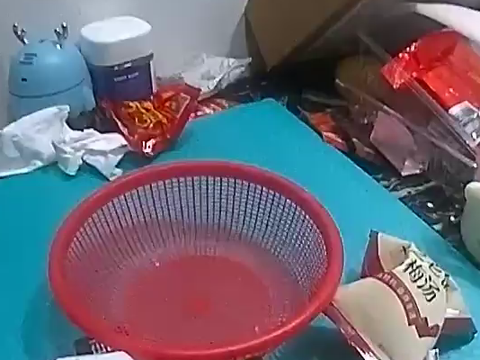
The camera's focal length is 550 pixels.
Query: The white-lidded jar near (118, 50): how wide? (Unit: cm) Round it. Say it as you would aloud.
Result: Seven centimetres
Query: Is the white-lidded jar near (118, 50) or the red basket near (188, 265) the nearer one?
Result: The red basket
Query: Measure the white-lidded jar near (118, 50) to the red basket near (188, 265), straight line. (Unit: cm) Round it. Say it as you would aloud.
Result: Twenty-five centimetres
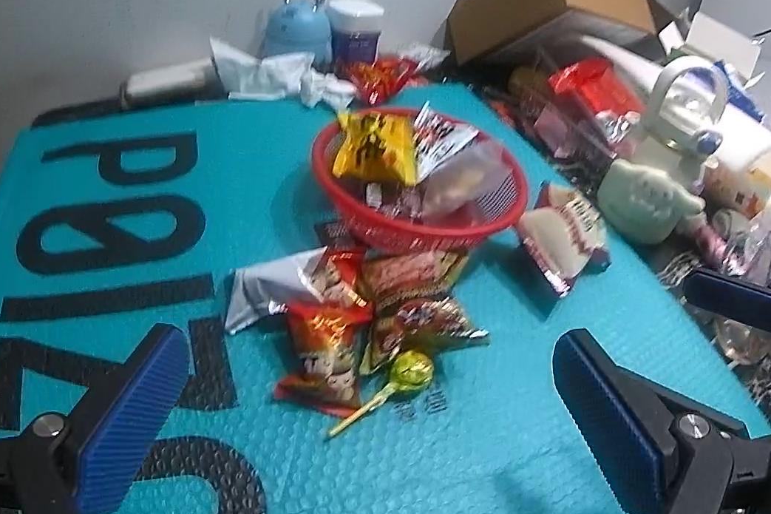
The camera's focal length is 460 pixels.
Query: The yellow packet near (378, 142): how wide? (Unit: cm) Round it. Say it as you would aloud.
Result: Six centimetres
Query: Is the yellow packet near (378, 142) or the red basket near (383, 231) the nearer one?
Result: The red basket
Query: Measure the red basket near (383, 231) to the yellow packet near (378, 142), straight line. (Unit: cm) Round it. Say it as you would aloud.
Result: Eight centimetres
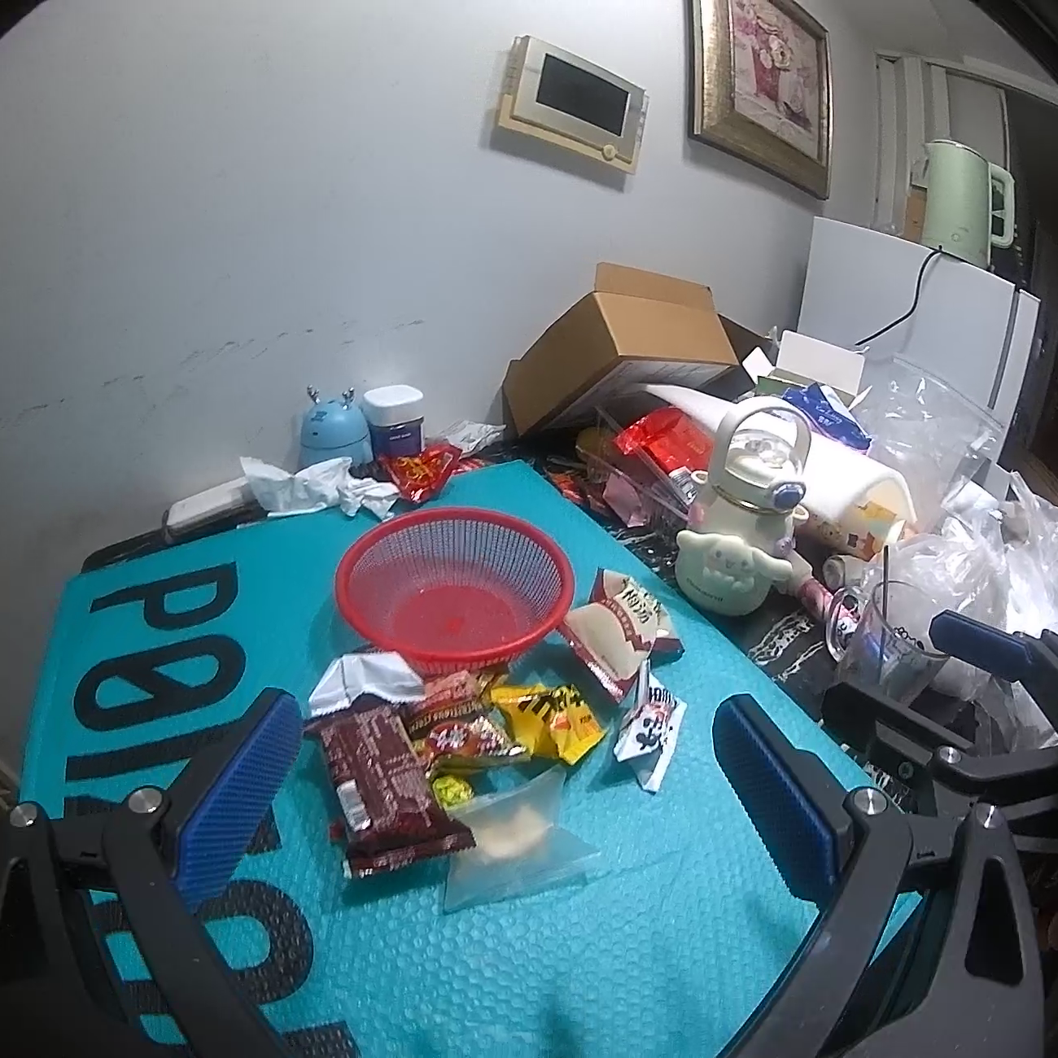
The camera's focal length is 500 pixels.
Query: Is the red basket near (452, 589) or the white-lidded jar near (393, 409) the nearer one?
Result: The red basket
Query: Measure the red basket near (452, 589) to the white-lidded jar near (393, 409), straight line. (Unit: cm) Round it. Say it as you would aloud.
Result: Twenty-five centimetres
